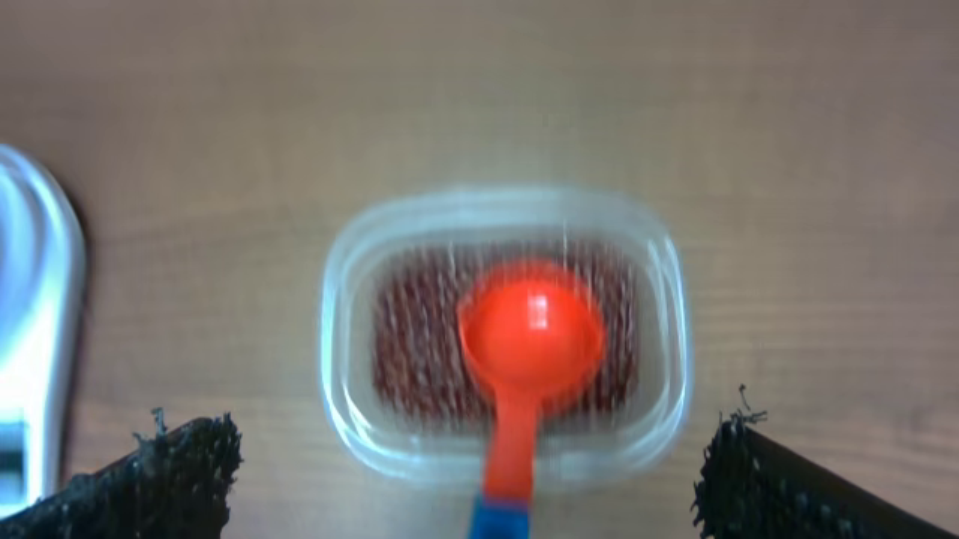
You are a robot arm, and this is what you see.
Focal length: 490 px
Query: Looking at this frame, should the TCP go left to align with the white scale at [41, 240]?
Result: Yes.
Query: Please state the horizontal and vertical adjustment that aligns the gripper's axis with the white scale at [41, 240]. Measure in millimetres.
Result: The sideways and vertical offset from the gripper's axis to the white scale at [41, 240] is 253mm left and 31mm down.
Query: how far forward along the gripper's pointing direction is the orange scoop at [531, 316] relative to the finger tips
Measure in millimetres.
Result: The orange scoop at [531, 316] is 126mm ahead.
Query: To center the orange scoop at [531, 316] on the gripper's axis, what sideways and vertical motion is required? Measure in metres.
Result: It's 0.025m right and 0.044m down in the gripper's frame.
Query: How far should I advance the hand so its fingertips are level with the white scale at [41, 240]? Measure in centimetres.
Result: 18.7cm ahead.
